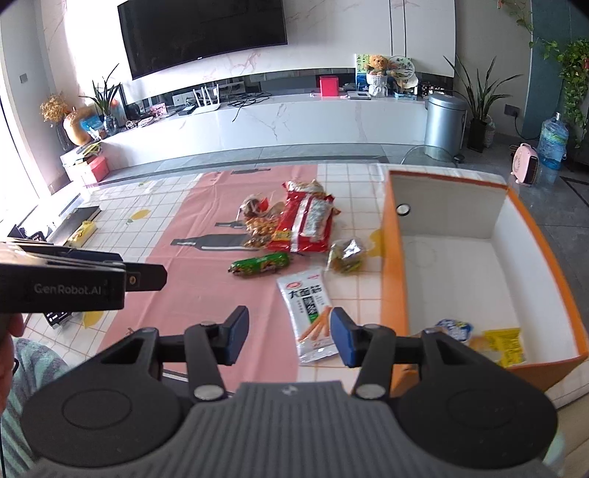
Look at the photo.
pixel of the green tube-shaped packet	(259, 265)
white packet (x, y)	(309, 312)
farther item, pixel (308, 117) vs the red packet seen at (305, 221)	Pixel (308, 117).
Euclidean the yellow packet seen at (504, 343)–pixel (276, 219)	40 cm.
